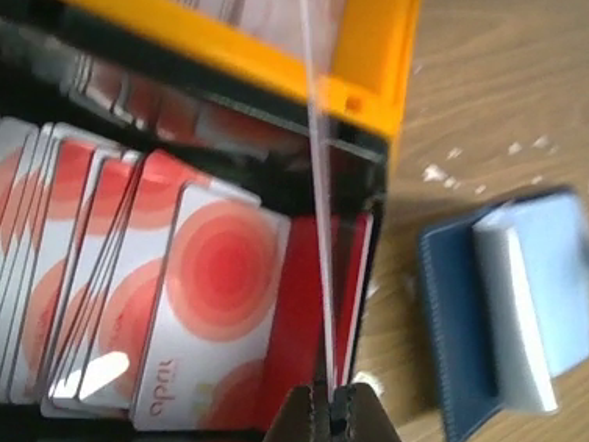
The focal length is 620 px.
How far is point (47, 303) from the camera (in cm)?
19.4
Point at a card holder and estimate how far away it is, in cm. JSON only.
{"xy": [510, 270], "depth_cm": 28.3}
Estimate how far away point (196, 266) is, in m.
0.223
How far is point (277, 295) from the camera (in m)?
0.250
